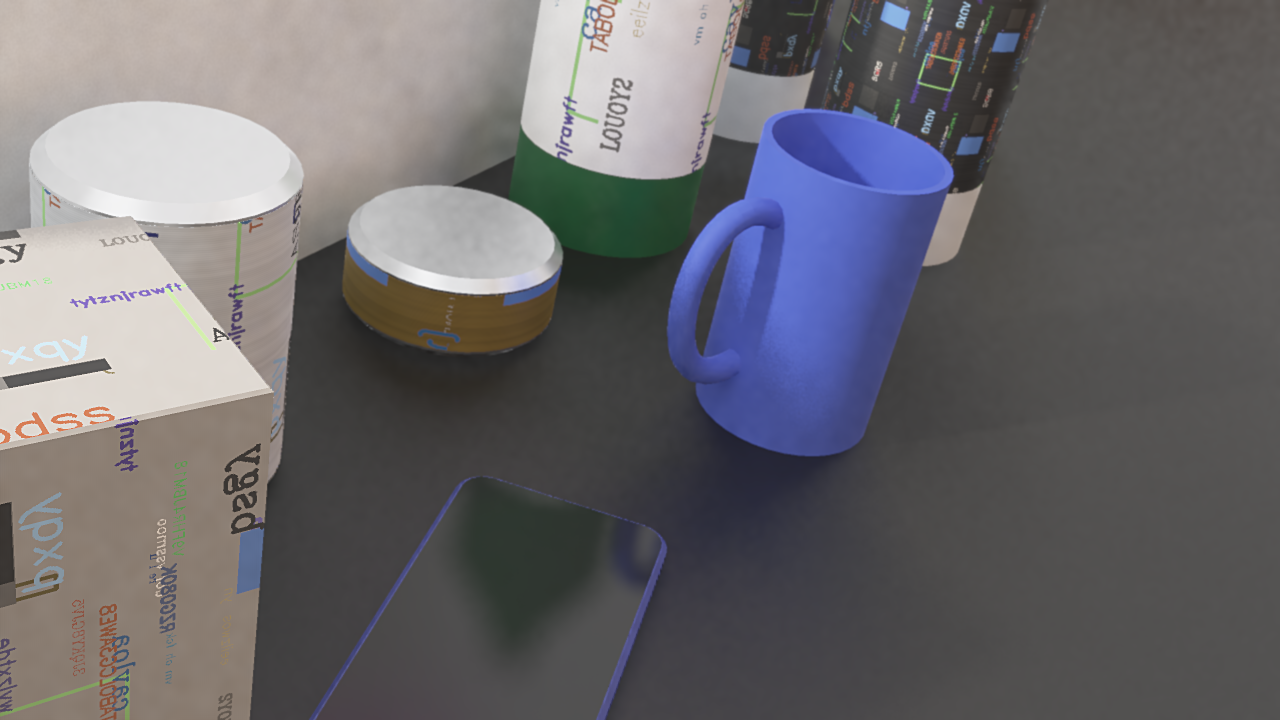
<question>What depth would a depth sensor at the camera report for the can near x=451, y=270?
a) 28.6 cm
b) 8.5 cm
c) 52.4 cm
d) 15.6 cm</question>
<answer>c</answer>
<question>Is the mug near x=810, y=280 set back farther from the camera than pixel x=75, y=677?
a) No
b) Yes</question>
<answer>b</answer>
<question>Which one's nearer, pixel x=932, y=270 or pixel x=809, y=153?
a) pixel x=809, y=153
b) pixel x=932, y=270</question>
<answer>a</answer>
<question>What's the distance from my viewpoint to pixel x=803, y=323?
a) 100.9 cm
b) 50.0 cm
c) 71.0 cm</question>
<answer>b</answer>
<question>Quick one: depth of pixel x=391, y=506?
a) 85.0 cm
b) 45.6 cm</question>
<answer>b</answer>
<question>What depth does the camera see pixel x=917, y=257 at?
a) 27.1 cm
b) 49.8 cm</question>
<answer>b</answer>
